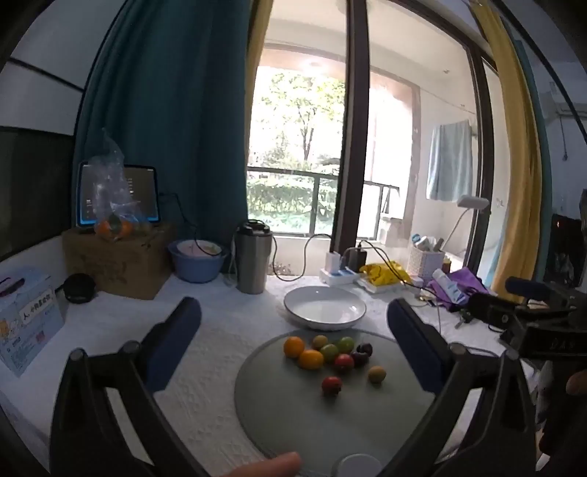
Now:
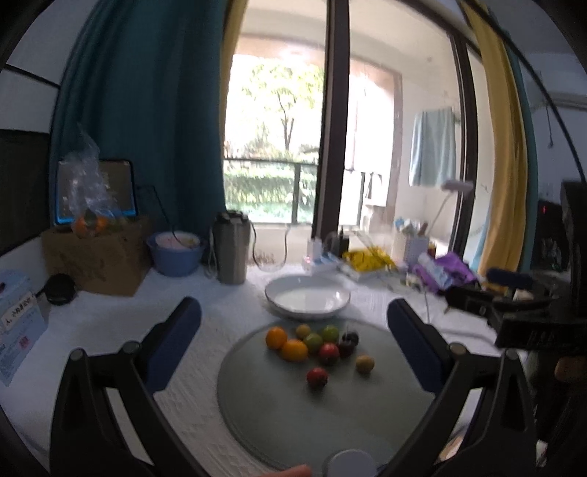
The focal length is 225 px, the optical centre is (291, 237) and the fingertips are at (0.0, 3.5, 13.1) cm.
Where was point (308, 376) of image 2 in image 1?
[323, 384]
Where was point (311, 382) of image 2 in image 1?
[325, 390]
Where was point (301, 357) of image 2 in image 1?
[317, 365]
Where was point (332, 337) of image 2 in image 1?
[348, 348]
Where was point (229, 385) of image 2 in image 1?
[245, 390]
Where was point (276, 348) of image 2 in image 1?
[293, 356]
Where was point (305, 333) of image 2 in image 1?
[322, 343]
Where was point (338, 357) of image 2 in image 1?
[353, 367]
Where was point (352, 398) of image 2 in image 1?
[363, 406]
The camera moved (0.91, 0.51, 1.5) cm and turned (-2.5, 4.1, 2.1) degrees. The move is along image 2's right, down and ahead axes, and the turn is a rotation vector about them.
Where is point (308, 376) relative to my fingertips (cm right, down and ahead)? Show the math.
In image 1: (323, 384)
Lens distortion: too large to triangulate
Depth ≈ 24.7 cm
Right of the camera ≈ 2.2 cm
Down from the camera ≈ 17.8 cm
From the fingertips = (right, down, depth) - fingertips = (2.2, 17.8, 24.7) - (0.0, 3.5, 13.1) = (2.2, 14.3, 11.6) cm
Between the fingers? no
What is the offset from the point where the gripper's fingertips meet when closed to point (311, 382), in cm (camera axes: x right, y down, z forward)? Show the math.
In image 1: (325, 390)
Lens distortion: too large to triangulate
Depth ≈ 24.3 cm
Right of the camera ≈ 2.5 cm
Down from the camera ≈ 18.6 cm
From the fingertips = (right, down, depth) - fingertips = (2.5, 18.6, 24.3) - (0.0, 3.5, 13.1) = (2.5, 15.1, 11.2) cm
Between the fingers? no
